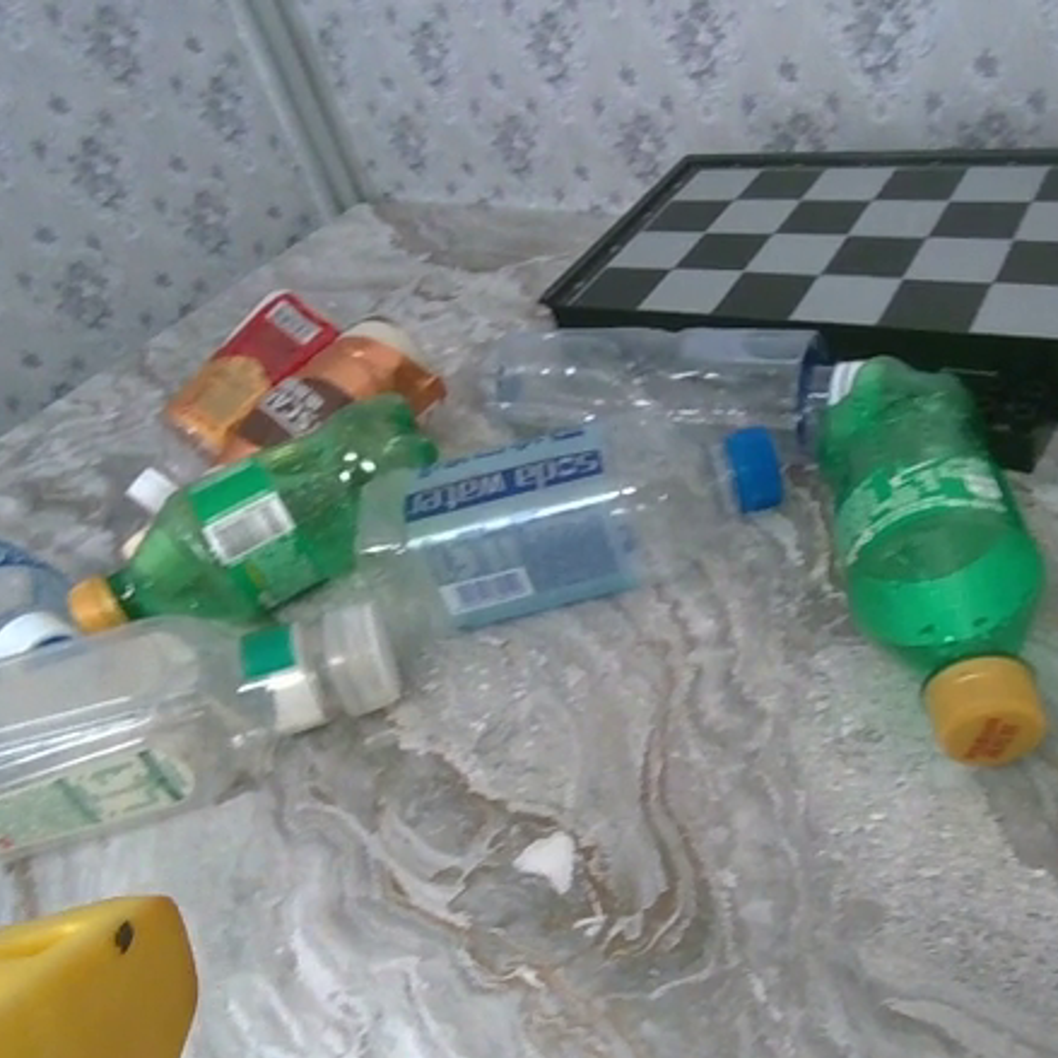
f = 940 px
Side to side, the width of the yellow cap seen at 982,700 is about 3 cm.
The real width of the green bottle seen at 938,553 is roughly 6 cm.
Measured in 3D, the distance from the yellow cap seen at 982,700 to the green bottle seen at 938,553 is 5 cm.
